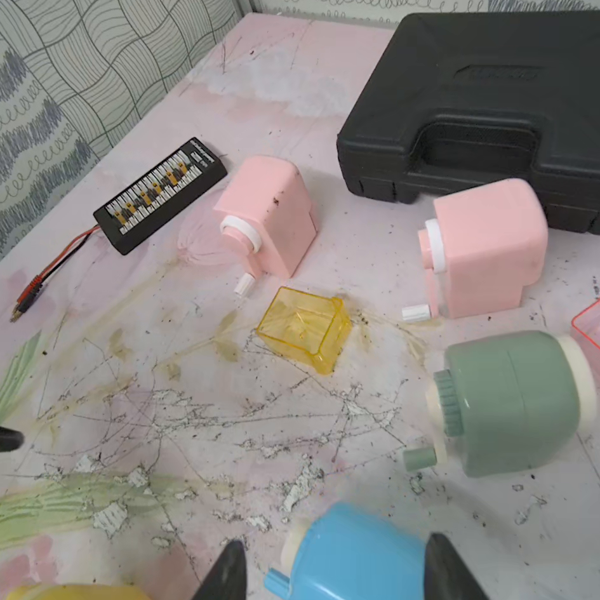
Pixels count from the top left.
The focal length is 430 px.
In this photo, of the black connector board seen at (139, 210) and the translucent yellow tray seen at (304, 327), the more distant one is the black connector board.
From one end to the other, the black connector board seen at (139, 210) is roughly 14 cm.
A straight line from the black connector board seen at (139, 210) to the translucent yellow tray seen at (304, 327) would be 26 cm long.
